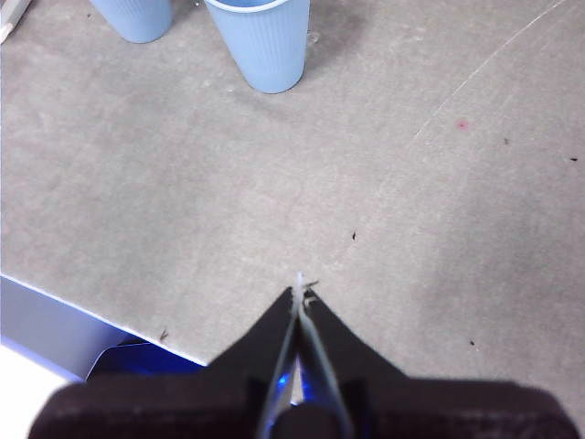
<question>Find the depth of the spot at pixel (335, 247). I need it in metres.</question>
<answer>0.322 m.</answer>
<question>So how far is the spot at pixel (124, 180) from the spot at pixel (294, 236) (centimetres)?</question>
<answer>15.5 cm.</answer>
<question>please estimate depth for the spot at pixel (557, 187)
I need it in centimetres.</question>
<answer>32.2 cm.</answer>
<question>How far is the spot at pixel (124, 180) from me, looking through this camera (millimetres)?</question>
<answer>354 mm.</answer>
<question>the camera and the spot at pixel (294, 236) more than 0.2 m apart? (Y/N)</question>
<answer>Y.</answer>
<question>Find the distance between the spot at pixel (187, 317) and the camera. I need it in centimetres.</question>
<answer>31.4 cm.</answer>
